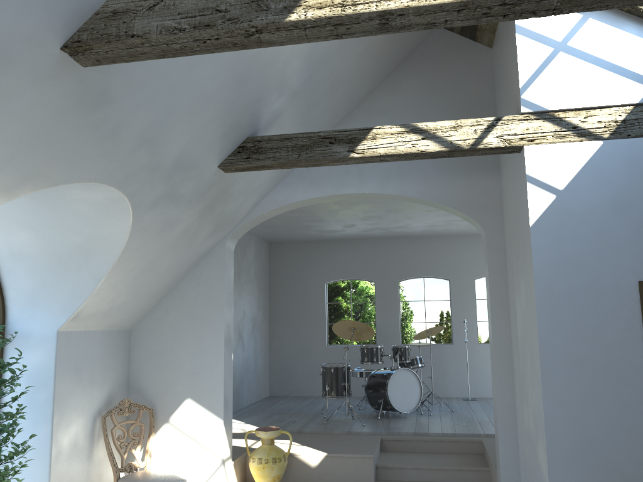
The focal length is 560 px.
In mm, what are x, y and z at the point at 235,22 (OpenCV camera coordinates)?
(-373, -947, 2409)

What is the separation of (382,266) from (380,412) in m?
3.36

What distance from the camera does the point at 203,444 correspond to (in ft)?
17.9

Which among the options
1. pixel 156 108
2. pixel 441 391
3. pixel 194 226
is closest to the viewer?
pixel 156 108

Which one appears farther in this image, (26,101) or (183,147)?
(183,147)

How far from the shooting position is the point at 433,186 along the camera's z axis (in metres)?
5.39

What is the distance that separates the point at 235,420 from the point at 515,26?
620 cm

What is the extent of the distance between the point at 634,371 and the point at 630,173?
1.35 m

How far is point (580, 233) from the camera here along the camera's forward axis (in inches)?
153

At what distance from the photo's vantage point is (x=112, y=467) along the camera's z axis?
16.6 ft

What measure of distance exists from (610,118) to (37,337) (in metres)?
4.79

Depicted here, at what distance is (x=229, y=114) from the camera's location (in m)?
4.02

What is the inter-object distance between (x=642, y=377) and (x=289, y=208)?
137 inches

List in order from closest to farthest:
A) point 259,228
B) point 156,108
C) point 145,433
point 156,108
point 145,433
point 259,228

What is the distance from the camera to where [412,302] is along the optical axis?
34.3 ft

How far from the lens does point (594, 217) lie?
3.87 meters

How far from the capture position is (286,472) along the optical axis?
19.6 feet

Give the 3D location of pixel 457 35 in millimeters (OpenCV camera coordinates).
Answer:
(1360, -2057, 5569)

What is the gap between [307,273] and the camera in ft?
35.4

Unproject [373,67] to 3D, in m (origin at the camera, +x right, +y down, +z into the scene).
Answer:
(0.48, -1.62, 5.21)

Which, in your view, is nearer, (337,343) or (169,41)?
(169,41)

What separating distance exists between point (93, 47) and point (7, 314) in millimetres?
3095

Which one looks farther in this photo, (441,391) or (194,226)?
(441,391)
